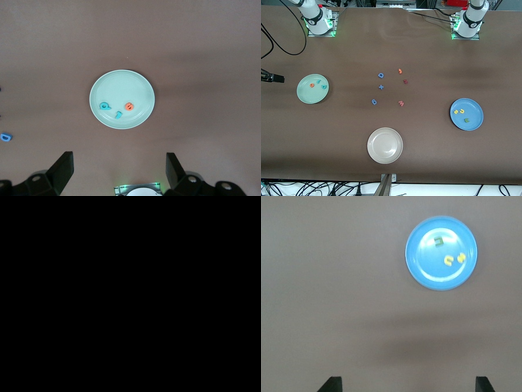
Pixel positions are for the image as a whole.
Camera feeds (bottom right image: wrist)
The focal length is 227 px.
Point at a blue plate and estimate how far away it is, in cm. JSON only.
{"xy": [413, 263], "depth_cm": 63.4}
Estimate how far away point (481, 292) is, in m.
0.661
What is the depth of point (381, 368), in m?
0.701
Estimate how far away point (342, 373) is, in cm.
70.5
